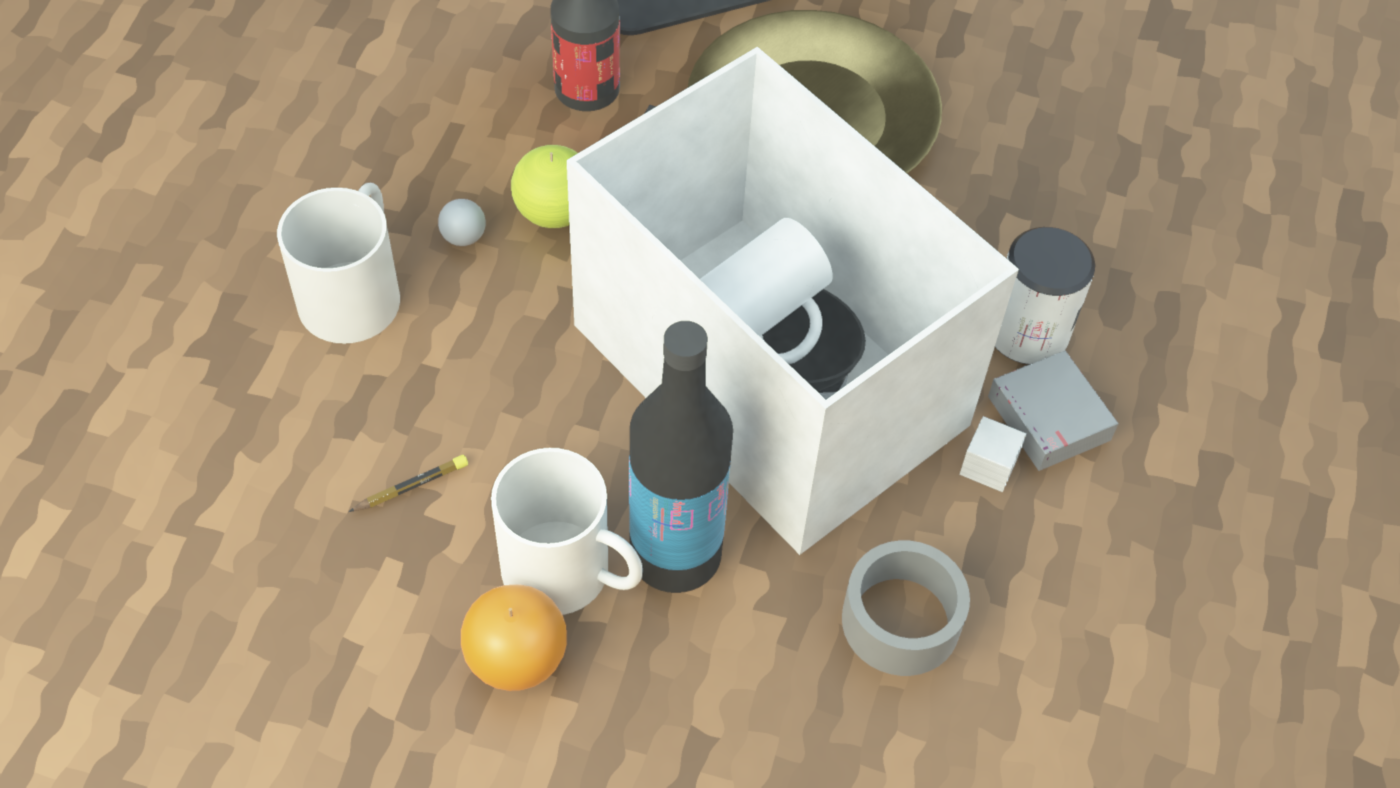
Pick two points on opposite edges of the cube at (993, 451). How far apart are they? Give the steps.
Real span ≈ 5.1 cm
Edges: (981, 482), (1004, 425)
Span in pixels = √((1004 - 981)² + (482 - 425)²) = 61 px
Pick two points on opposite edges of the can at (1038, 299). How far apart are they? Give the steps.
Real span ≈ 12.4 cm
Edges: (1018, 361), (1062, 229)
Span in pixels = √((1062 - 1018)² + (361 - 229)²) = 139 px
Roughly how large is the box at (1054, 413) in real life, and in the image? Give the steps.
Real span ≈ 8.9 cm
Edges: (1023, 367), (1081, 452)
Span in pixels = √((1081 - 1023)² + (452 - 367)²) = 103 px
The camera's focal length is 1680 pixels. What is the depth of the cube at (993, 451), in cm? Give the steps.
Depth = focal length × real span / span in pixels = 1680 × 5.1 / 61 = 140.5 cm
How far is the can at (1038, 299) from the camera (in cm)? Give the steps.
Depth = focal length × real span / span in pixels = 1680 × 12.4 / 139 = 149.9 cm
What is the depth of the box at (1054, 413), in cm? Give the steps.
Depth = focal length × real span / span in pixels = 1680 × 8.9 / 103 = 145.2 cm
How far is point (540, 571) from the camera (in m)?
1.285
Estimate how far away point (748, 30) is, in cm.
169.2
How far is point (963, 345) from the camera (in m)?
1.310
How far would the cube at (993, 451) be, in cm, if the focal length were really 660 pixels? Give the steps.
Depth = focal length × real span / span in pixels = 660 × 5.1 / 61 = 55.2 cm
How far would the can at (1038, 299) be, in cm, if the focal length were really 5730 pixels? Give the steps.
Depth = focal length × real span / span in pixels = 5730 × 12.4 / 139 = 511.2 cm
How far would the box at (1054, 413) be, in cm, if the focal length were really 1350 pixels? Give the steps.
Depth = focal length × real span / span in pixels = 1350 × 8.9 / 103 = 116.7 cm
